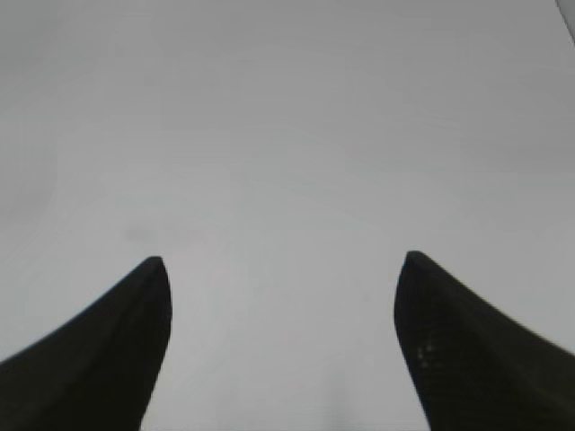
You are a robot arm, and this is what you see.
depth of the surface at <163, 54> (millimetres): 409
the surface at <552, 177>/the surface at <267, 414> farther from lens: surface at <552, 177>
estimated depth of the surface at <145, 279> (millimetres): 102
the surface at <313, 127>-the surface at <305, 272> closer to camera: surface at <305, 272>
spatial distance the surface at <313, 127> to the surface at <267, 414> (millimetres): 219
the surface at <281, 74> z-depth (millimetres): 397
